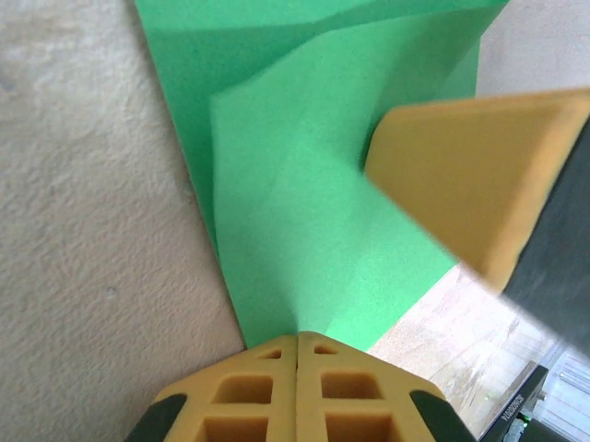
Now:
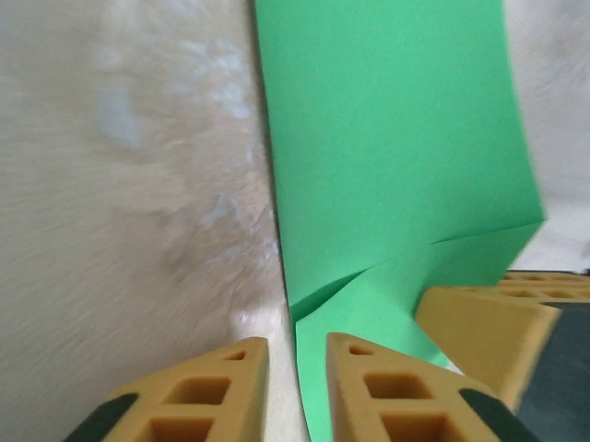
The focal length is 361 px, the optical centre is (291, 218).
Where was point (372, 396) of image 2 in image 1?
on the gripper
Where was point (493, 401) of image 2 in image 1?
on the gripper
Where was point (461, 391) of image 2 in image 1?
on the gripper
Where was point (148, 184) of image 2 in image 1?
out of view
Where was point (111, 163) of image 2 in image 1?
out of view
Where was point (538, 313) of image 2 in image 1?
moved
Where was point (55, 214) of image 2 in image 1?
out of view
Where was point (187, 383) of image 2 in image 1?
on the gripper
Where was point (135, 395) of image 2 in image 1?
on the gripper
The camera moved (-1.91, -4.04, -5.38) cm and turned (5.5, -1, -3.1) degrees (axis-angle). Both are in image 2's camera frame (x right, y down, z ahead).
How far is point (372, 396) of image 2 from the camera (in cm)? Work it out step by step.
Match in image 1: it moves with the camera, so can't triangulate
Depth by eye ~ 7.3 cm
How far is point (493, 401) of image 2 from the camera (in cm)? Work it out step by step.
Match in image 1: it moves with the camera, so can't triangulate
Depth by eye ~ 5.9 cm
